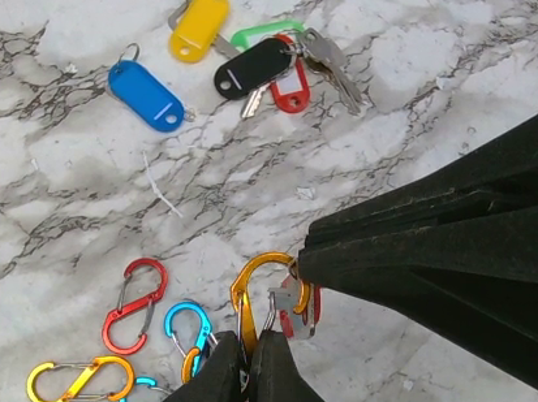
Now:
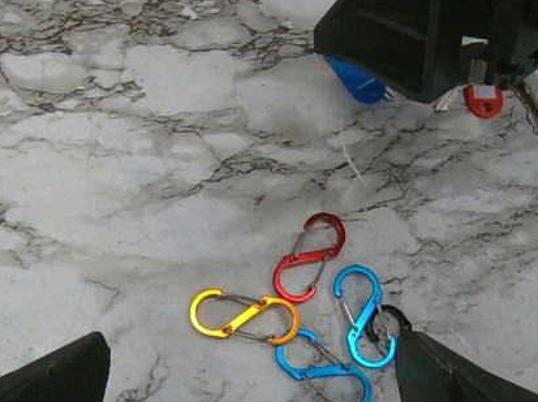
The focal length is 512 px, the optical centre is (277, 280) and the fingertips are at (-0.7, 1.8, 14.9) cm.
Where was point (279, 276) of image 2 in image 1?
[108, 333]
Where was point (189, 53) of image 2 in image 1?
out of view
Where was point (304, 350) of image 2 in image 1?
[149, 395]
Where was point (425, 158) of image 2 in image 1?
[239, 171]
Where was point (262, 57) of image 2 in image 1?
[50, 112]
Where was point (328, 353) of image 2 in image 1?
[173, 391]
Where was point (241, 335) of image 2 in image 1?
[83, 398]
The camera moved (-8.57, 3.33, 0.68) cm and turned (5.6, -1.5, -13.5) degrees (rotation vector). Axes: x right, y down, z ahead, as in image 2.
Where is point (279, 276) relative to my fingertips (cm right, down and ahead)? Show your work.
Same point in image 1: (108, 333)
Lens distortion: small
Without the rotation = (108, 333) rotated by (-5.6, 1.5, 13.5) degrees = (107, 343)
Parallax in x = 107 - 279 = -172 px
Pixels from centre = 107 - 277 = -170 px
Depth = (focal length * move right - pixels from centre * move ahead) / parallax = (512 * (-8.57) - (-170) * 0.68) / (-172) = (-4387.84 - (-115.6)) / (-172) = -4272.24 / (-172) = 24.8 cm
Right of the camera = (x - centre x) * depth / focal length = (279 - 277) * 24.8 / 512 = 0.1 cm
Down from the camera = (y - centre y) * depth / focal length = (276 - 280) * 24.8 / 512 = -0.2 cm
Offset = (right, down, depth) - fingertips = (0.1, -0.2, 24.8) - (-0.7, 1.8, 14.9) = (0.8, -2.0, 9.9) cm
Between the fingers? no
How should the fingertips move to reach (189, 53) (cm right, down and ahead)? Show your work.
Same point in image 1: out of view, so can't triangulate
Depth by eye ~ 27.0 cm
Right of the camera = (x - centre x) * depth / focal length = (189 - 277) * 27.0 / 512 = -4.6 cm
Down from the camera = (y - centre y) * depth / focal length = (53 - 280) * 27.0 / 512 = -12.0 cm
Offset = (right, down, depth) - fingertips = (-4.6, -12.0, 27.0) - (-0.7, 1.8, 14.9) = (-3.9, -13.8, 12.1) cm
Between the fingers? no
